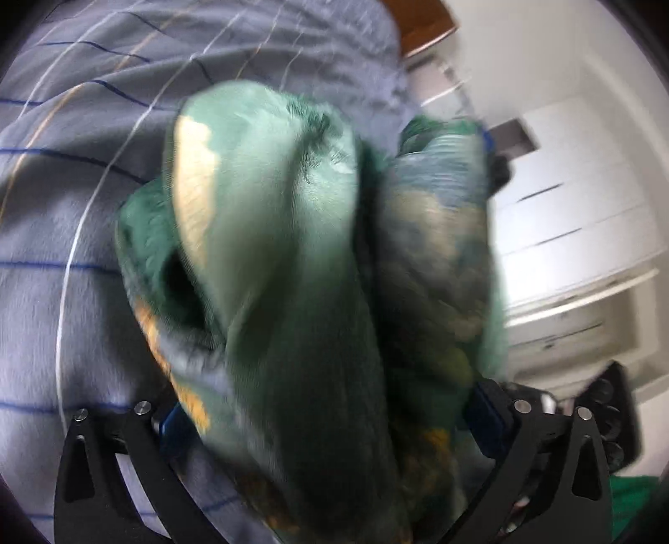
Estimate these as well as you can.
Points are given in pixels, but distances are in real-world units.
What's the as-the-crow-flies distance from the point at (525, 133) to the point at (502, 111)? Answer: around 1.3 feet
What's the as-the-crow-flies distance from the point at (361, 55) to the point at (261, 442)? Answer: around 2.3 feet
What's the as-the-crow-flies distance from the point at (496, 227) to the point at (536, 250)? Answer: around 1.5 feet
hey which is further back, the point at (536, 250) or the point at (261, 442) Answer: the point at (536, 250)
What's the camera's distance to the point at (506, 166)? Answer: around 5.5 feet
